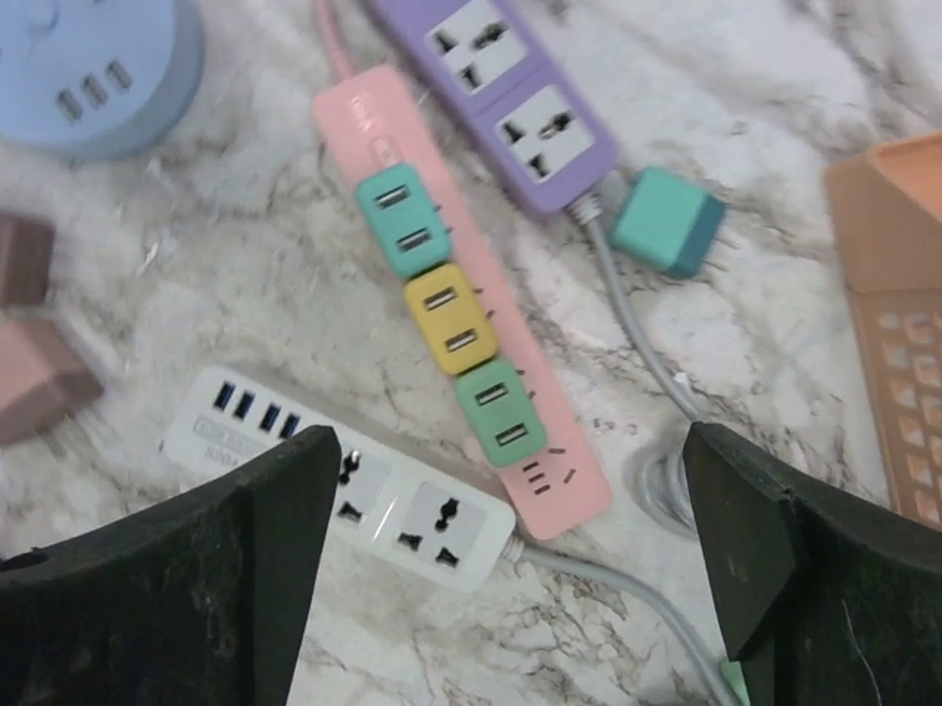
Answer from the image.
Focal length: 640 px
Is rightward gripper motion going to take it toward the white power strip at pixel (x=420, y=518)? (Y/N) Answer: N
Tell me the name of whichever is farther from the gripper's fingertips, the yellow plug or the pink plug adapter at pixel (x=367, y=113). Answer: the pink plug adapter
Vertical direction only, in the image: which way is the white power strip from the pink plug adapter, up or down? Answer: down
